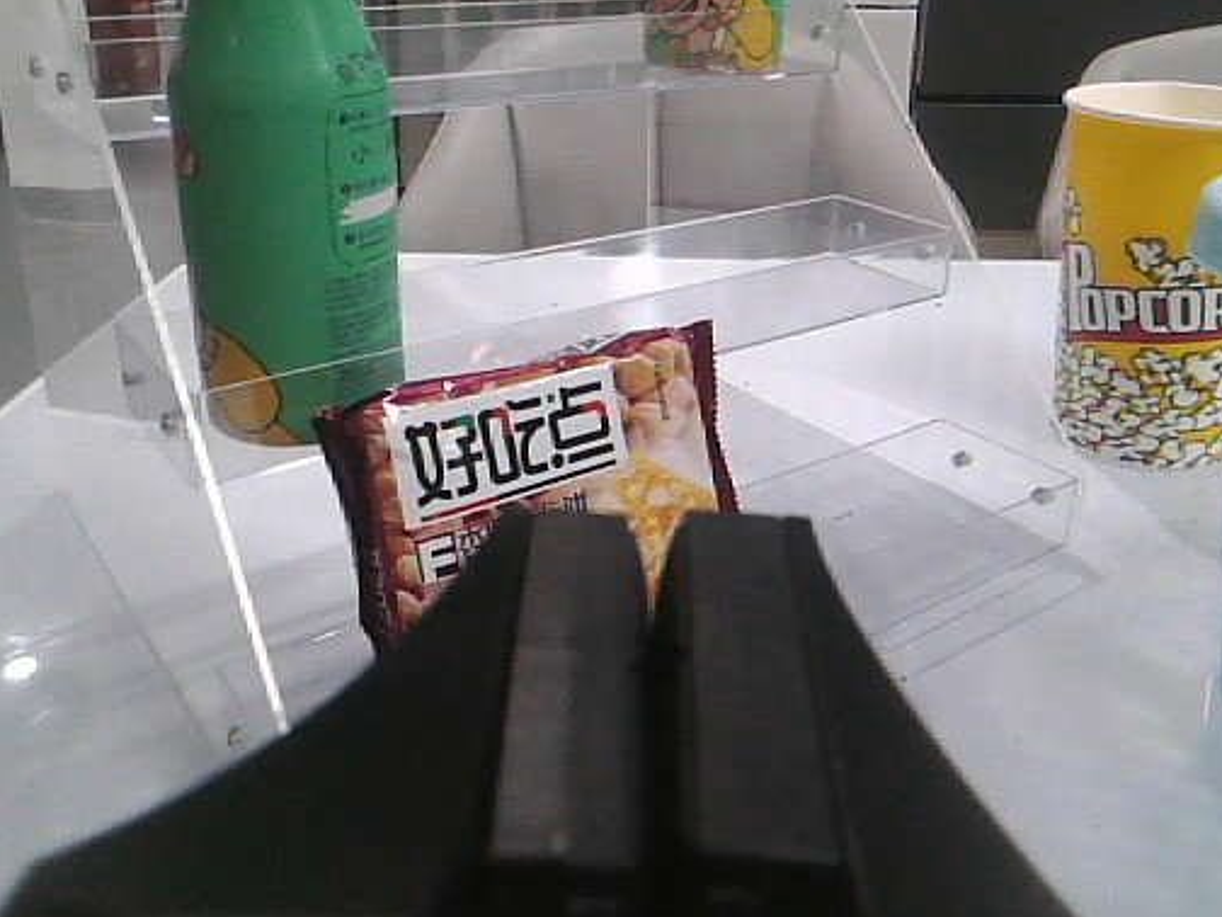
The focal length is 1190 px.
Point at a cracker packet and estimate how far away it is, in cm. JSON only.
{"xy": [602, 428], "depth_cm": 38.5}
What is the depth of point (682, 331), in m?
0.416
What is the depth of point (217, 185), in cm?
35.2
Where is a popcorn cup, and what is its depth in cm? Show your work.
Location: (1152, 326)
Opposite edges: (1188, 465), (1202, 85)
Size in pixels = √((1202 − 1188)² + (465 − 85)²) = 380 px
Actual size ≈ 19.2 cm
Distance from the camera = focal length × actual size / size in pixels = 1190 × 19.2 / 380 = 60.1 cm
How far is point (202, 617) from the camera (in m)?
0.468
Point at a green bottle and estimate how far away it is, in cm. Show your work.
Location: (280, 95)
Opposite edges: (172, 128), (389, 107)
Size in pixels = √((389 − 172)² + (128 − 107)²) = 218 px
Actual size ≈ 6.3 cm
Distance from the camera = focal length × actual size / size in pixels = 1190 × 6.3 / 218 = 34.4 cm
